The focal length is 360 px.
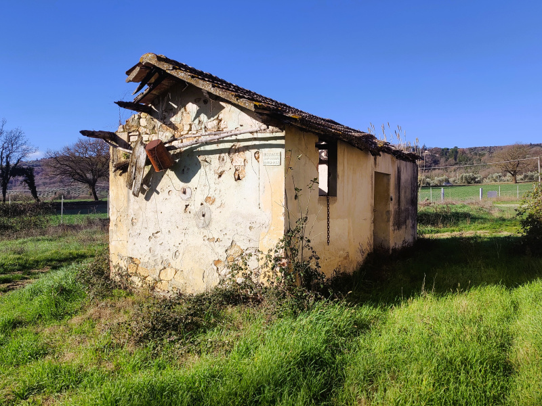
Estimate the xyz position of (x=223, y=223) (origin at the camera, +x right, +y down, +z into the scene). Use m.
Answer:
(-0.74, 0.33, 5.62)

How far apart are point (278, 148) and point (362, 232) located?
3.46 meters

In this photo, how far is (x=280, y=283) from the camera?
16.0 feet

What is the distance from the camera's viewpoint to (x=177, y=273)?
606 cm

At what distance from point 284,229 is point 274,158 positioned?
1047 mm

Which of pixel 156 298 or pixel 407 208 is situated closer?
pixel 156 298

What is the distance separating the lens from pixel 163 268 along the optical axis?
6.24 metres

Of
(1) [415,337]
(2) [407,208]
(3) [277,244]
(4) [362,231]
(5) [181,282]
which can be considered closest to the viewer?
(1) [415,337]

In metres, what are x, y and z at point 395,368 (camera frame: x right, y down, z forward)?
(1.22, 1.62, 3.49)

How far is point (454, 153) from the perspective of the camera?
75.3 meters

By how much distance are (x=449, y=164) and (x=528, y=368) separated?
67.1m

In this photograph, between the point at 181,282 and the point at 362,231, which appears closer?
the point at 181,282

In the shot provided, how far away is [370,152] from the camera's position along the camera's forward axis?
7539 mm

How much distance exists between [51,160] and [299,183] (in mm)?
36525

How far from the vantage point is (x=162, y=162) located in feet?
19.8

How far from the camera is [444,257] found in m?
8.80

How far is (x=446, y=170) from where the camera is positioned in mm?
57688

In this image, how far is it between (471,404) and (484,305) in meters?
2.50

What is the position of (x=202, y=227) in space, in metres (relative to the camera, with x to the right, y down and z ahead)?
(-1.11, 0.40, 5.82)

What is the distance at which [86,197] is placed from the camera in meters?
43.4

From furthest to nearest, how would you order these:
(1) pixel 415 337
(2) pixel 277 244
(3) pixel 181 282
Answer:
(3) pixel 181 282, (2) pixel 277 244, (1) pixel 415 337

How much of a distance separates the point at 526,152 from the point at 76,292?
52.4 meters
